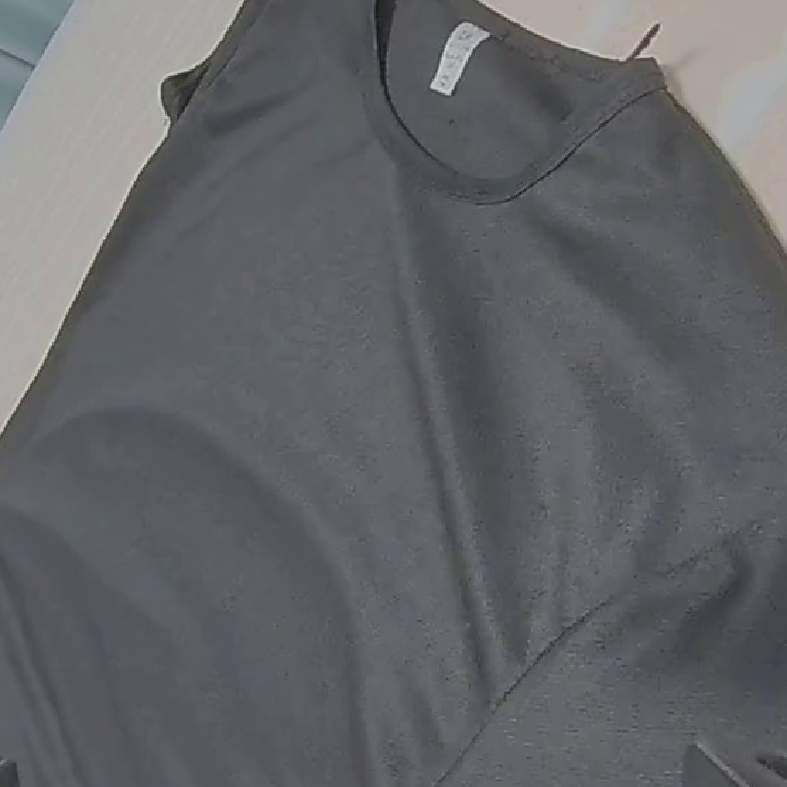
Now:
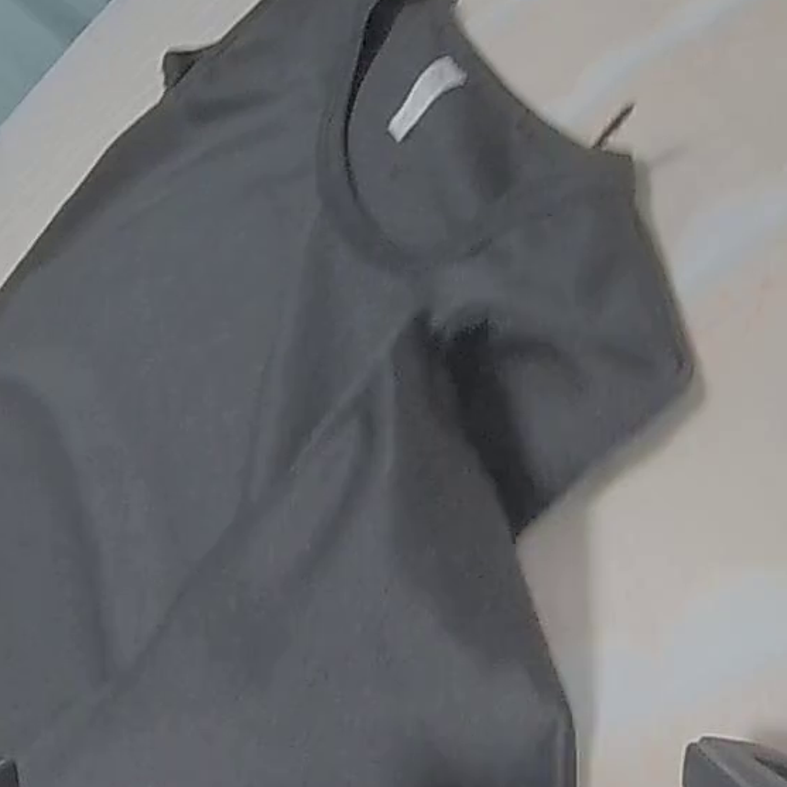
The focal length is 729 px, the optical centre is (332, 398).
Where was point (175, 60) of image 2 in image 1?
[173, 86]
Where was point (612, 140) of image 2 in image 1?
[644, 51]
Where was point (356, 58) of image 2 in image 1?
[374, 39]
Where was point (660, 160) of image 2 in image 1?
[683, 61]
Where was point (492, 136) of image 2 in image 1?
[533, 72]
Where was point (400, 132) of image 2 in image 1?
[446, 88]
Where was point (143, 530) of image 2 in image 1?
[328, 471]
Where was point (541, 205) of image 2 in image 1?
[606, 112]
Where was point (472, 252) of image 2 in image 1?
[556, 164]
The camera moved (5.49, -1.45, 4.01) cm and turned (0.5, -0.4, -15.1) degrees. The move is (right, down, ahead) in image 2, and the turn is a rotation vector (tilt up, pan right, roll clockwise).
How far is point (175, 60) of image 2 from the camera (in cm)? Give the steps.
Match in image 1: (173, 86)
Lens distortion: too large to triangulate
Depth by eye ≈ 45.0 cm
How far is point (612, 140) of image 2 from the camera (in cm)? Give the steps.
Match in image 1: (644, 51)
Lens distortion: too large to triangulate
Depth by eye ≈ 17.7 cm
